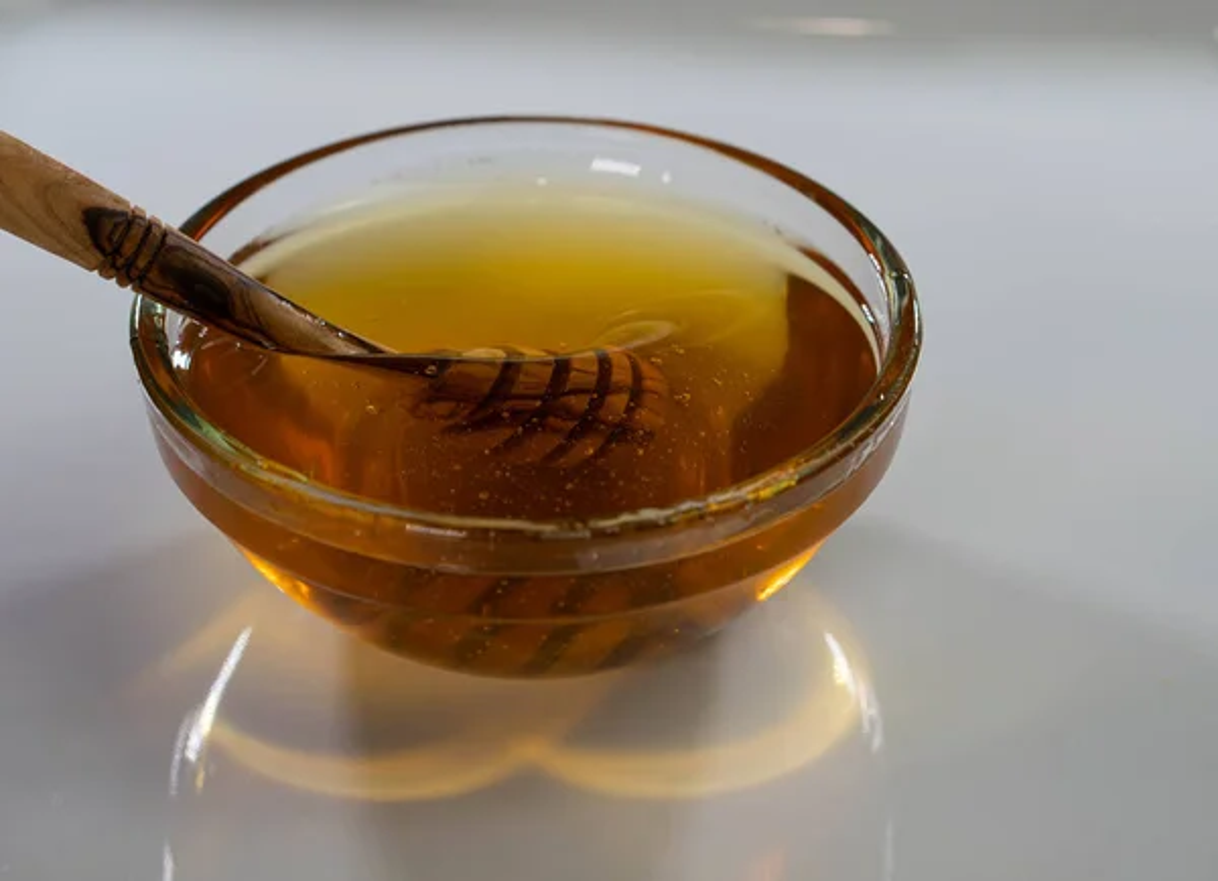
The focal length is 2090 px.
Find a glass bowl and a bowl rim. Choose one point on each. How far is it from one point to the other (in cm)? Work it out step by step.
Glass bowl: pixel (504, 557), depth ≈ 26.0 cm
Bowl rim: pixel (593, 528), depth ≈ 25.9 cm
Difference across the image ≈ 1.2 cm
Depth difference = 26.0 - 25.9 = 0.1 cm
Total distance = sqrt(difference across the image^2 + depth difference^2) = sqrt(1.2^2 + 0.1^2) = 1.2 cm
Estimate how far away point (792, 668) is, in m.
0.307
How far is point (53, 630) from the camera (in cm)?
31.0
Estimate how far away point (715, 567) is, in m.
0.272
